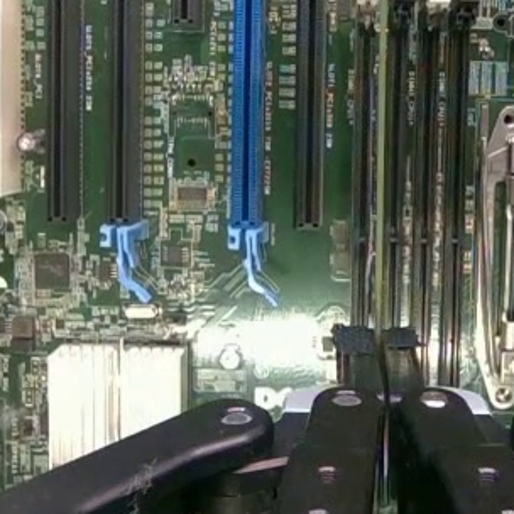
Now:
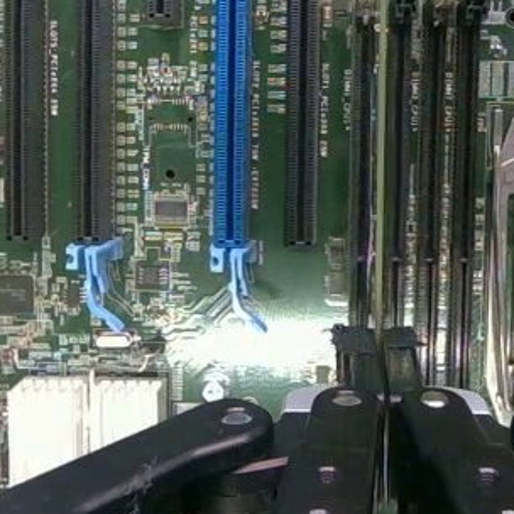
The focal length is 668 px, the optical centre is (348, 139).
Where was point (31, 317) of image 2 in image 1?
[67, 290]
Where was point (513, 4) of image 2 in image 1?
[500, 10]
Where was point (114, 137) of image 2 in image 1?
[142, 130]
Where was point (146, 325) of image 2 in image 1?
[170, 298]
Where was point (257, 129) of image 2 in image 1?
[270, 123]
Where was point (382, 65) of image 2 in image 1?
[382, 65]
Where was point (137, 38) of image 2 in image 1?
[163, 41]
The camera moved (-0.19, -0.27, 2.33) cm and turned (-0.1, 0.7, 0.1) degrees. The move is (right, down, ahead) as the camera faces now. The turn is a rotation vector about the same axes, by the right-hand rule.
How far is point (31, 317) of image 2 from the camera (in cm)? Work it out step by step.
In image 1: (67, 290)
Lens distortion: small
Without the rotation = (67, 290) rotated by (0.1, -0.7, -0.1) degrees = (58, 290)
Disparity in x = 58 - 31 = 27 px
Pixels from centre = 58 - 348 = -290 px
Depth = (focal length * move right - pixels from centre * move ahead) / disparity = (668 * (-0.19) - (-290) * 2.33) / 27 = (-126.92 - (-675.7)) / 27 = 548.78 / 27 = 20.3 cm
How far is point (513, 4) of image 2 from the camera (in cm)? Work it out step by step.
In image 1: (500, 10)
Lens distortion: small
Without the rotation = (500, 10) rotated by (0.1, -0.7, -0.1) degrees = (491, 9)
Disparity in x = 491 - 513 = -22 px
Pixels from centre = 491 - 348 = 143 px
Depth = (focal length * move right - pixels from centre * move ahead) / disparity = (668 * (-0.19) - 143 * 2.33) / (-22) = (-126.92 - 333.19) / (-22) = -460.11 / (-22) = 20.9 cm
